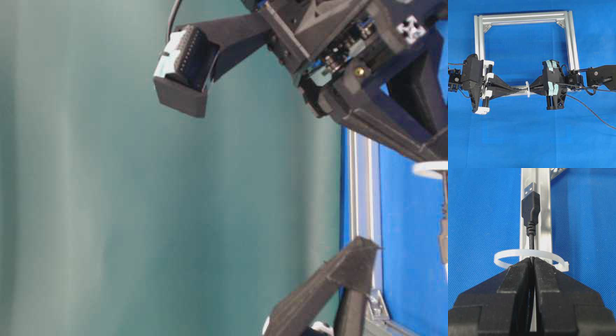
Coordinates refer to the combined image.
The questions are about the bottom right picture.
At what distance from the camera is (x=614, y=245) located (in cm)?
23.3

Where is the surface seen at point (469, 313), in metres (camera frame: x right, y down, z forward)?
(-0.019, 0.019, 0.070)

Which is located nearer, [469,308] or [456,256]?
[469,308]

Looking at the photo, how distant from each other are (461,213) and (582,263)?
5.48 inches

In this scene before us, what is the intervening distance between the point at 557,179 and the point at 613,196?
0.07 metres

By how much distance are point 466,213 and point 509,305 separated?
0.638 ft

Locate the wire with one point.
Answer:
(530, 206)

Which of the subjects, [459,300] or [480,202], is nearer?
[459,300]

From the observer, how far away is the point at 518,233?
0.781ft

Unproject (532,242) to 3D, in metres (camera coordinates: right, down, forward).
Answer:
(0.000, -0.007, 0.166)

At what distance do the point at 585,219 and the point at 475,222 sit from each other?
0.12 m

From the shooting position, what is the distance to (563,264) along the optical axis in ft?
0.57

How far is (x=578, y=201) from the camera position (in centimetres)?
25.4

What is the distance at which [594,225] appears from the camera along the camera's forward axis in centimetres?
24.2

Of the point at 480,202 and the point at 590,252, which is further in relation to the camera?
the point at 480,202

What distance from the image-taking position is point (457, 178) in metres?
0.27

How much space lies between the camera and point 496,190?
25.9 centimetres

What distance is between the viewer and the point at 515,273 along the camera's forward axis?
0.11 meters
